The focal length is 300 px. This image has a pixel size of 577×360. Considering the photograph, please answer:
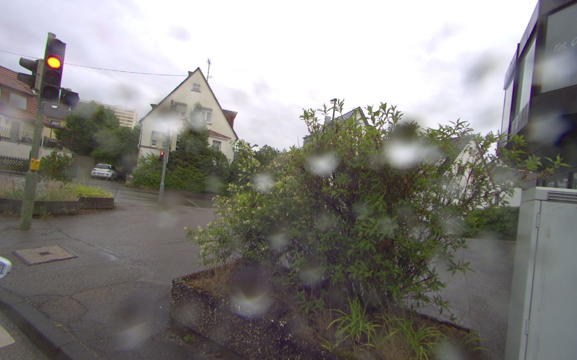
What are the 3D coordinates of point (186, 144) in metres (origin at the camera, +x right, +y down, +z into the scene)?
(-8.46, -3.45, 24.37)

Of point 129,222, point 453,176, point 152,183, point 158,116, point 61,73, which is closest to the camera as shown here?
point 453,176

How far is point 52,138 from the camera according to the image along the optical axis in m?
45.2

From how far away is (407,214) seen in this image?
206 cm

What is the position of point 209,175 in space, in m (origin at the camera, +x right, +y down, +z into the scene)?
(-7.10, -1.04, 26.15)

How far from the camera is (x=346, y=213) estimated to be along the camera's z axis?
248 centimetres

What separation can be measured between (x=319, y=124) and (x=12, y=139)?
116ft

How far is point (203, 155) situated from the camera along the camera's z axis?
82.7 ft

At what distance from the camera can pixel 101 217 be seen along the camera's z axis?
749cm

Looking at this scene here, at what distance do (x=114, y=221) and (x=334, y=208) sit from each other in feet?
21.6

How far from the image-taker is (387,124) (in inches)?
88.9

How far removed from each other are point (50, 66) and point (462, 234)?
6.84 meters

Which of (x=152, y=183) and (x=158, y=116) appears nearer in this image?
(x=152, y=183)

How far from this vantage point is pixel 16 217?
246 inches

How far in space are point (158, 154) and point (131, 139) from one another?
5422mm

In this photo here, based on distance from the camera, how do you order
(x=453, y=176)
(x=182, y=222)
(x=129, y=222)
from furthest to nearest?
(x=182, y=222), (x=129, y=222), (x=453, y=176)

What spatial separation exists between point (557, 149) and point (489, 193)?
358 inches

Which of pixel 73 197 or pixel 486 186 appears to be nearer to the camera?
pixel 486 186

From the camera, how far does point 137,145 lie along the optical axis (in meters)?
30.0

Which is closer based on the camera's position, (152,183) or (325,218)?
(325,218)

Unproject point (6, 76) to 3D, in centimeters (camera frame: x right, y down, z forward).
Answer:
(-2747, -1038, 2871)

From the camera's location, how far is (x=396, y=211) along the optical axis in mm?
2069

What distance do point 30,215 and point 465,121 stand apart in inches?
274
